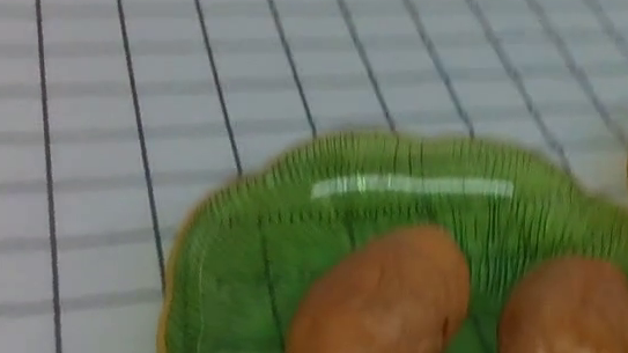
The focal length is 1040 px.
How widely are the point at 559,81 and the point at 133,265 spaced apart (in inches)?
12.98

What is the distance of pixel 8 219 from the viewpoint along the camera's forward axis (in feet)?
1.79

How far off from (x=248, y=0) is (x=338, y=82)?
0.347 ft

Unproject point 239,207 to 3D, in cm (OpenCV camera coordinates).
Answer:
(-3.5, 1.5, 51.3)

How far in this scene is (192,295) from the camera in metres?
0.48

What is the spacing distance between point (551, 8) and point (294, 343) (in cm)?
44.4

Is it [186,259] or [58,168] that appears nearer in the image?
[186,259]

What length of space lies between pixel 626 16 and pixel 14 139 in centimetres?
46.1

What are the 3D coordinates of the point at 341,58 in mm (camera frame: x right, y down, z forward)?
(18, -78, 695)

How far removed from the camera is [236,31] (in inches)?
27.73

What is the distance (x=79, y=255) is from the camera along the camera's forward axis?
1.746ft

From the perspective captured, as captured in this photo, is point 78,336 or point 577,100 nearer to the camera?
point 78,336

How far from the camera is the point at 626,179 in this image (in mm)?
626

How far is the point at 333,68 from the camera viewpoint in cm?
68.4

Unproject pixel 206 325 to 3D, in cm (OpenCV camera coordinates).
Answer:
(-4.7, 6.7, 47.8)

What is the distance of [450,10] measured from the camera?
763mm

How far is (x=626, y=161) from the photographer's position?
0.64 m

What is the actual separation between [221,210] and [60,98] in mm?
167

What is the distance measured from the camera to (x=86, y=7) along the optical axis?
705mm

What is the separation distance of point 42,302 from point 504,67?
1.165 feet

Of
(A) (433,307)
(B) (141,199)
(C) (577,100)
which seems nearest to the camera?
(A) (433,307)

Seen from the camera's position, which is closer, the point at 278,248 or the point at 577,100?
the point at 278,248

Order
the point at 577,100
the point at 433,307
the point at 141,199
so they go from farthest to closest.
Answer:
the point at 577,100
the point at 141,199
the point at 433,307
